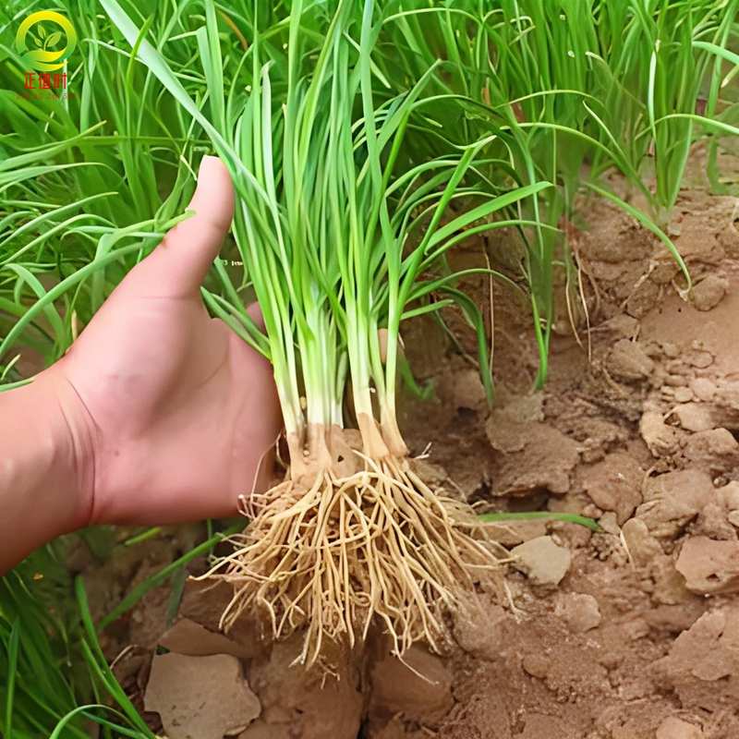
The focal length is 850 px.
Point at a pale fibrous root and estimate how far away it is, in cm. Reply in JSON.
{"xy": [356, 558], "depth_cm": 34.0}
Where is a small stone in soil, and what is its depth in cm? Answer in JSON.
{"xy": [542, 561], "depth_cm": 38.0}
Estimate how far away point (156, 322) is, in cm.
34.5
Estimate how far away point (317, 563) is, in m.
0.335
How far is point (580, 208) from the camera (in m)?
0.414
